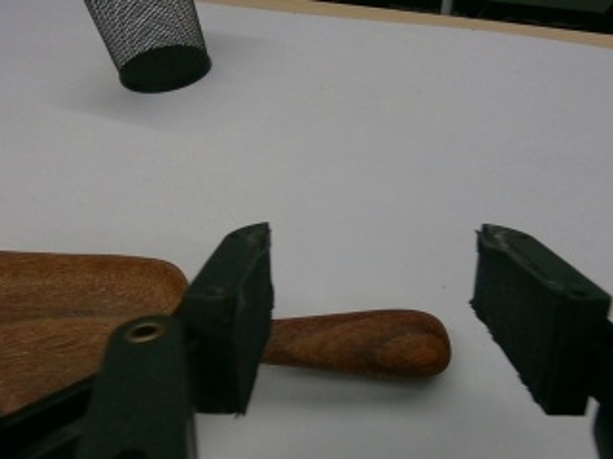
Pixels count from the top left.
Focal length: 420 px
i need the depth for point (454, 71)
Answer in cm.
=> ~36.3 centimetres.
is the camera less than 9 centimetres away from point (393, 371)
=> No.
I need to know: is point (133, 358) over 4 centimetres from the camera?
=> Yes.
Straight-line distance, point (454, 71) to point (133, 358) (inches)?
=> ~14.8 inches.
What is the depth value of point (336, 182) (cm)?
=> ~27.3 centimetres.
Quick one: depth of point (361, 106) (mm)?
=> ~335 millimetres.
